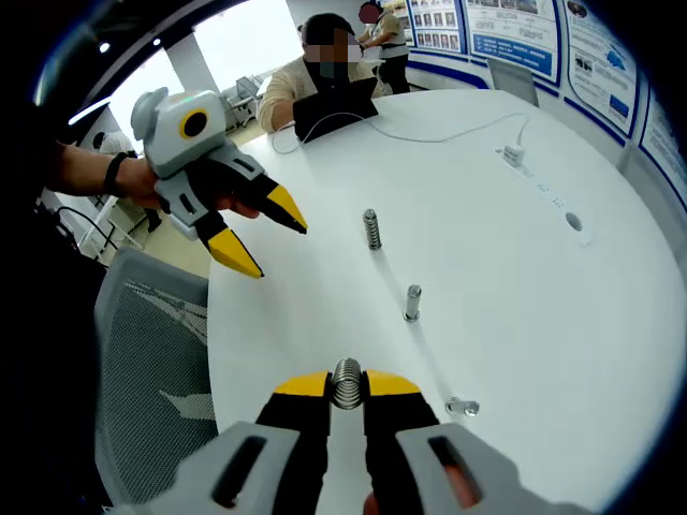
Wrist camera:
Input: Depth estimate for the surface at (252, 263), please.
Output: 158 mm
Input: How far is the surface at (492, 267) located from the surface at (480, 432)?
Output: 185 mm
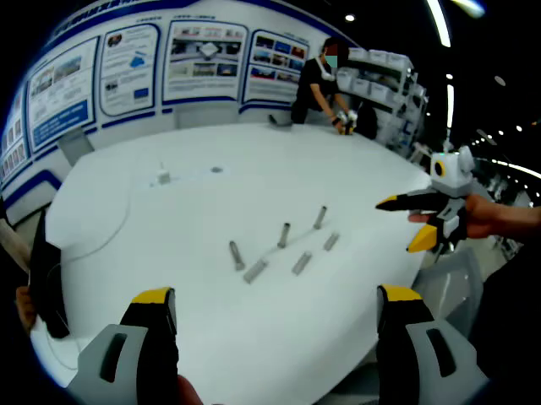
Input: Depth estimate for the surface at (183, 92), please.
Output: 1541 mm
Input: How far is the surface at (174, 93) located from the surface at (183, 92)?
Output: 112 mm
